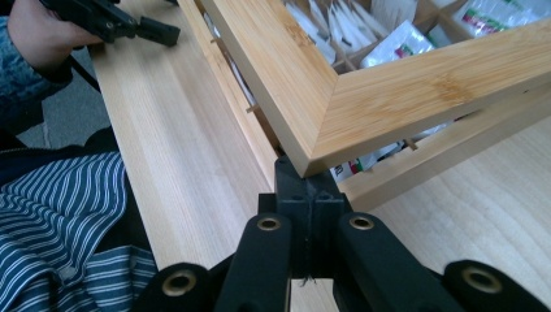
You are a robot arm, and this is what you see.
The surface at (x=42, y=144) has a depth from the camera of 1.137m.
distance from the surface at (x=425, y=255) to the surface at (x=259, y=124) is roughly 0.148m
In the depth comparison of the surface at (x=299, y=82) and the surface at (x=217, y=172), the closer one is the surface at (x=299, y=82).
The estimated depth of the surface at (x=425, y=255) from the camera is 0.197m.
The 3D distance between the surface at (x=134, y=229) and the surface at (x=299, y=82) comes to 0.272m.
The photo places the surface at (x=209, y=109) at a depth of 0.275m.
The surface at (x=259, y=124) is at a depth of 0.174m.
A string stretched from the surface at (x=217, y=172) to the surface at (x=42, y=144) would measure 1.261m.
